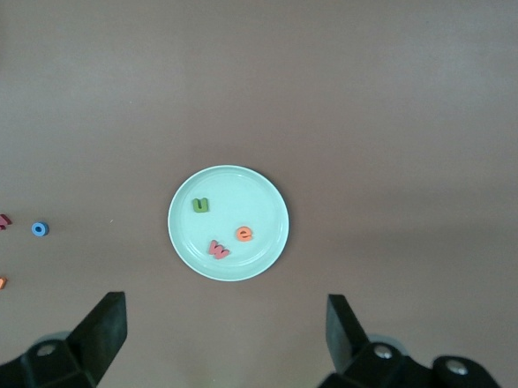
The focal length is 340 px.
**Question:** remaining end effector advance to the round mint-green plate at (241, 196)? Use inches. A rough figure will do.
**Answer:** 16 in

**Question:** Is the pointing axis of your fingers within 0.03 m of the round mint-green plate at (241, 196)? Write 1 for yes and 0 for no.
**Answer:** 1

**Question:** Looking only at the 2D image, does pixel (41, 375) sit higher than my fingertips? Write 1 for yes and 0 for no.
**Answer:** 0

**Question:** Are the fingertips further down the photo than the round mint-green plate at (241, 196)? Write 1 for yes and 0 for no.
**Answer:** 1

